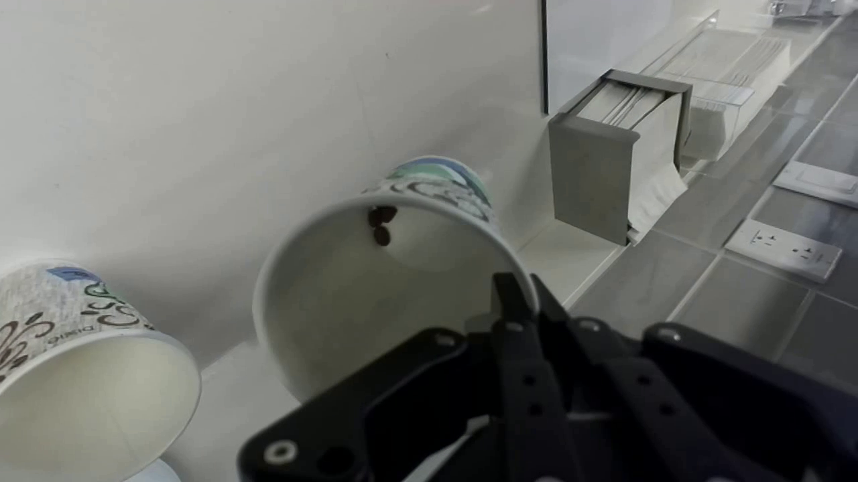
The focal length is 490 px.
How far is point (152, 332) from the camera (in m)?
0.233
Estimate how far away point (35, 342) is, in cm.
22.4
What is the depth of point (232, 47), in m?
0.307
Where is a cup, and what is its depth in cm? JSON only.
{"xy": [379, 272], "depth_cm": 21.7}
